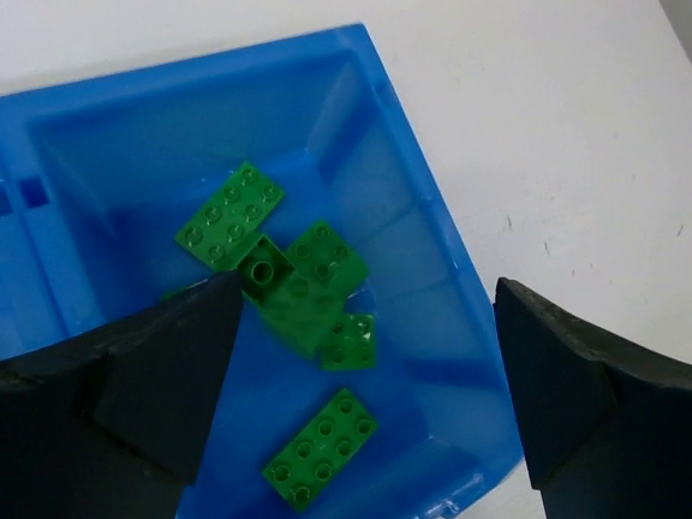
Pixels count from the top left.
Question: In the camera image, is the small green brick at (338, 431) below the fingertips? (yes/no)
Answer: Yes.

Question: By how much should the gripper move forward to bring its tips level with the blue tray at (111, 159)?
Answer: 7.6cm.

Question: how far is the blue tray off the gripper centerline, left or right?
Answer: Left by 11.6cm.

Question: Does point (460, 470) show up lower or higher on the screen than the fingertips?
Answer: Lower.

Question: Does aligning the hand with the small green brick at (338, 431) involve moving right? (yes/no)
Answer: No.

